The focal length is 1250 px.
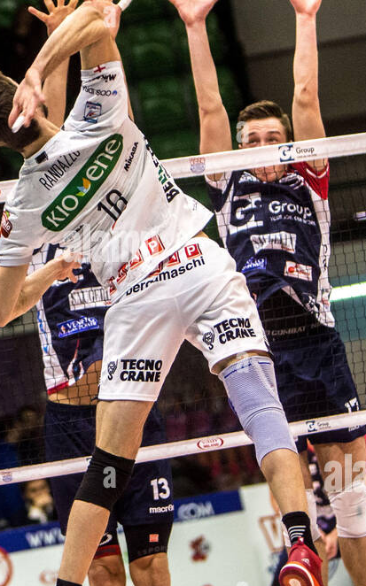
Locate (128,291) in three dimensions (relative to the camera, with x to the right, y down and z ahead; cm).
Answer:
(-23, -1, 516)

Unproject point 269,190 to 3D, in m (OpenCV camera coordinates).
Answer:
(0.46, -0.55, 6.74)

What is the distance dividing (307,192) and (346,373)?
0.99m

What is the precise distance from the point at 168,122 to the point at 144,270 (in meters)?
9.67

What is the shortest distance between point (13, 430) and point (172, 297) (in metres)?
7.04

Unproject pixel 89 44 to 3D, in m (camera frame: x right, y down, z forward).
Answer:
(-0.38, -1.01, 5.05)

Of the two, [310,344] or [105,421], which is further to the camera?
[310,344]

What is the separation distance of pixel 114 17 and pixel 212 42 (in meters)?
9.47

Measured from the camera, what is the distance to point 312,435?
21.8 feet

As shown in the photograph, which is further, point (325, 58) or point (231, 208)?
point (325, 58)

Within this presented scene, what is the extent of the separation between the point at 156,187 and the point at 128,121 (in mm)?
302

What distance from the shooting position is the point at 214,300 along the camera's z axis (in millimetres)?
5118

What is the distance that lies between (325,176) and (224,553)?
6399 mm

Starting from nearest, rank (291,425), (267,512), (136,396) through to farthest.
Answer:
1. (136,396)
2. (291,425)
3. (267,512)

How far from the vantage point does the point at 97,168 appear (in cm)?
515

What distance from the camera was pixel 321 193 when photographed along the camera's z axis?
674 centimetres

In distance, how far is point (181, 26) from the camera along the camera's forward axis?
1560 centimetres

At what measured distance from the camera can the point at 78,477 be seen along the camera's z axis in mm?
6478

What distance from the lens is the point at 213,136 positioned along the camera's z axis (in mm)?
6643

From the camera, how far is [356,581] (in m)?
6.55

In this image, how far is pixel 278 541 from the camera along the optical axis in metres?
12.3

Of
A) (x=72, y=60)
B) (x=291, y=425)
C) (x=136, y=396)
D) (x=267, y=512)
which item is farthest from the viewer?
(x=72, y=60)
